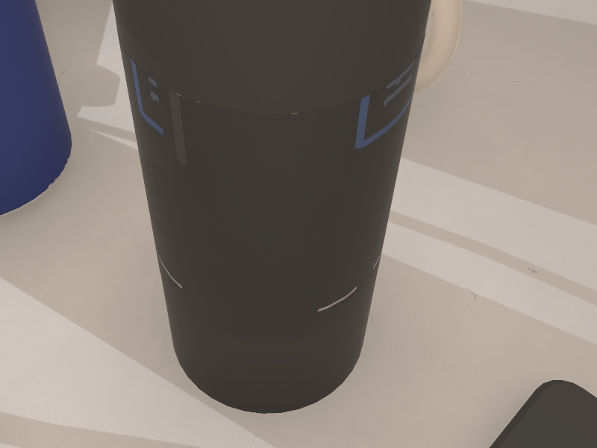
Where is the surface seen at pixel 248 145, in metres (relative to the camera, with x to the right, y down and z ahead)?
(-0.009, -0.014, 0.135)

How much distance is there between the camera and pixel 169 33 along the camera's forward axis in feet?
0.400

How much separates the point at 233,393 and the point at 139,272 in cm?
5.9

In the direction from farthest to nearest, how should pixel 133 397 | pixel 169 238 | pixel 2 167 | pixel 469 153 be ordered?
pixel 469 153
pixel 2 167
pixel 133 397
pixel 169 238

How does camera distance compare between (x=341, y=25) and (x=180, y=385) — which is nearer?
(x=341, y=25)

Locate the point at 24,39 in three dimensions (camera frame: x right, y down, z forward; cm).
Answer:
(-8.1, -5.5, 22.5)

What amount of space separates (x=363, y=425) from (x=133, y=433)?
65 millimetres

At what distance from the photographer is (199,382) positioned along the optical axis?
0.218 m

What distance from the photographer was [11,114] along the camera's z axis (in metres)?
0.232

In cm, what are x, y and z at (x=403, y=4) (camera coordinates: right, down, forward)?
(1.7, -3.6, 12.3)

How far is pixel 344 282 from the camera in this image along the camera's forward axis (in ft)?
0.583

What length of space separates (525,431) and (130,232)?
0.141 m

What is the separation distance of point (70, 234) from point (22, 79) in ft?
0.180

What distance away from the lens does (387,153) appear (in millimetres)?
153

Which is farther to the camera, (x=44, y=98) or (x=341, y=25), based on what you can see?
(x=44, y=98)

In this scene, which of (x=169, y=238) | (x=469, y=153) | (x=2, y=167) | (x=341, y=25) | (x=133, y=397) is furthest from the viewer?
(x=469, y=153)

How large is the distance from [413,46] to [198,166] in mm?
45

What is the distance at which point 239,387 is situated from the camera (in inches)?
8.17

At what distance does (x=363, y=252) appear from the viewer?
0.174 metres

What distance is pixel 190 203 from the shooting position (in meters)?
0.154

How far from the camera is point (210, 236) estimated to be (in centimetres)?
15.9

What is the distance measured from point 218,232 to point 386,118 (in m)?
0.042

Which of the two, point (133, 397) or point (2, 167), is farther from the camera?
point (2, 167)
